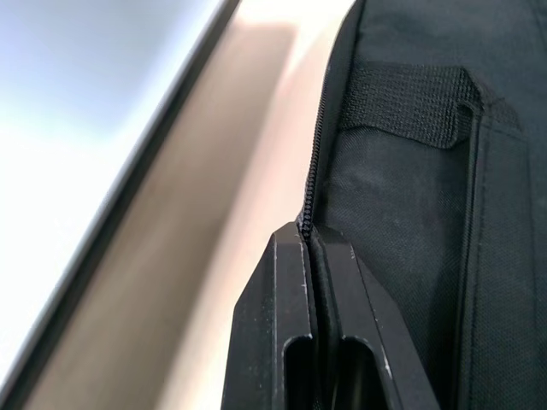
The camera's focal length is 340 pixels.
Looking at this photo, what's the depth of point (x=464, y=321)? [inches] 3.4 inches.
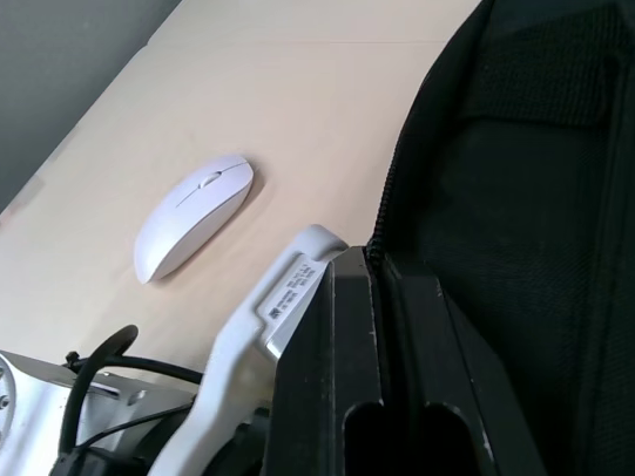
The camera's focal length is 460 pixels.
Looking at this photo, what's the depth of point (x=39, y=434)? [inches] 6.9 inches.
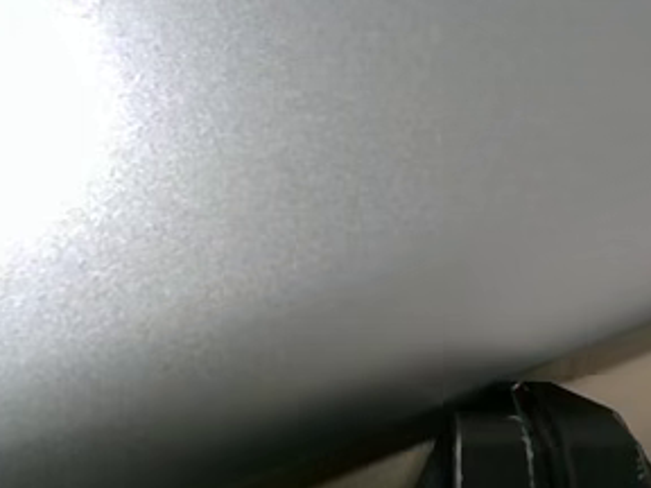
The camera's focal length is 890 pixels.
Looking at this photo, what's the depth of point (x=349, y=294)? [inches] 3.2 inches.
